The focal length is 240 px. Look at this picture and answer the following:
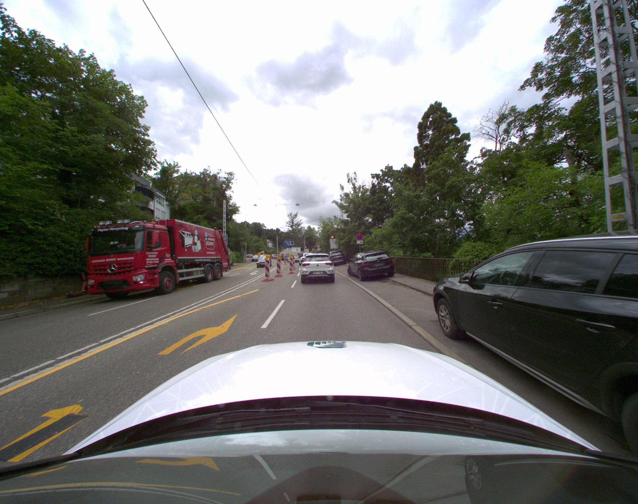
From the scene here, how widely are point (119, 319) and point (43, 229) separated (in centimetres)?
720

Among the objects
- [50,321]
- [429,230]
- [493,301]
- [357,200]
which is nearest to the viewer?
[493,301]

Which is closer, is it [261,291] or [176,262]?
[261,291]

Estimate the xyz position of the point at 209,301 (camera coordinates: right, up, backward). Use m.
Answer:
(-3.94, -1.75, -8.23)

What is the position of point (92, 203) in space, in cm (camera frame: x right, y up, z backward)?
(-1163, 231, -1201)

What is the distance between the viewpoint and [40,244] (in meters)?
9.54

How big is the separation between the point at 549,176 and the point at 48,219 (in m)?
18.2

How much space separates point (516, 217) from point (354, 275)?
8638 mm

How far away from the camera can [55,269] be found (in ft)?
33.1

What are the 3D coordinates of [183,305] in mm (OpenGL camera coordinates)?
(-4528, -1758, -7697)

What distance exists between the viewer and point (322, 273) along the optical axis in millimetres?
11779

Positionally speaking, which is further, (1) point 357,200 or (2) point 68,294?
(1) point 357,200

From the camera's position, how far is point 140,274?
396 inches

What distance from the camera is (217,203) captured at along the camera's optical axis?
5083 cm

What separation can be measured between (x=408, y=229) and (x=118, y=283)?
16.8m

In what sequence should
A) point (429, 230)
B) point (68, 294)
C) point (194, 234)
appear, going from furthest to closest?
point (429, 230), point (194, 234), point (68, 294)

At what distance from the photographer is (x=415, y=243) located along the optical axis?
15.0 meters

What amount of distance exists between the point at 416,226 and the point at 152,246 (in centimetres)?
1469

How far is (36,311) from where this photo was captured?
8.25m

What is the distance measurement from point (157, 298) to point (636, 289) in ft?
39.9

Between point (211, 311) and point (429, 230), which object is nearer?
point (211, 311)

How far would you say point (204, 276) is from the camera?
48.4 feet

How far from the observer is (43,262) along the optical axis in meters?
9.66
